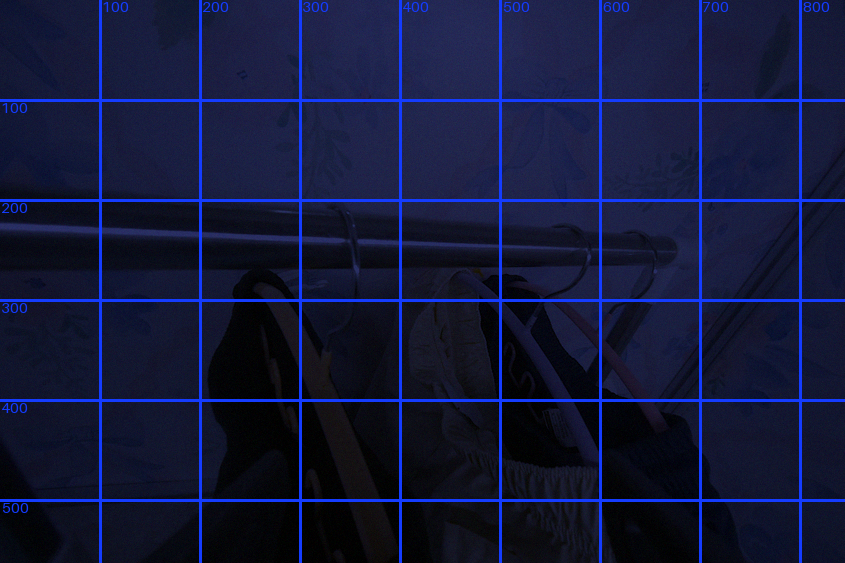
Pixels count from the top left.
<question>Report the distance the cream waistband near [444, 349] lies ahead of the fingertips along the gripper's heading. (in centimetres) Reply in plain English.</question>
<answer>The remaining forward travel before the fingers are even with the cream waistband near [444, 349] is 20.2 cm.</answer>
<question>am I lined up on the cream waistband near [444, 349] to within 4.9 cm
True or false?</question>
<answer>false</answer>
